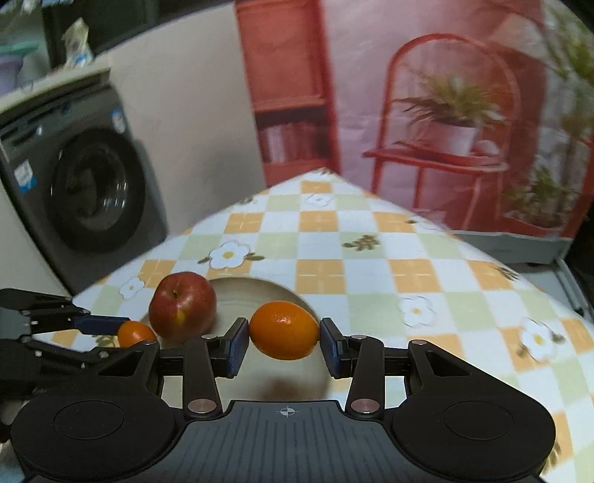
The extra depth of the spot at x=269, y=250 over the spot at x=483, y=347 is 15 centimeters.
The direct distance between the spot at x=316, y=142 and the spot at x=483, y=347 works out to 61 centimeters.
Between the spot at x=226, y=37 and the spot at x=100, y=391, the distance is 107 centimeters.
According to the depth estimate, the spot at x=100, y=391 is 5 centimeters from the camera.
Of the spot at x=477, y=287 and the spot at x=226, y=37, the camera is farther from the spot at x=226, y=37.
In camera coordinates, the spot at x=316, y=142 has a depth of 67 centimeters.
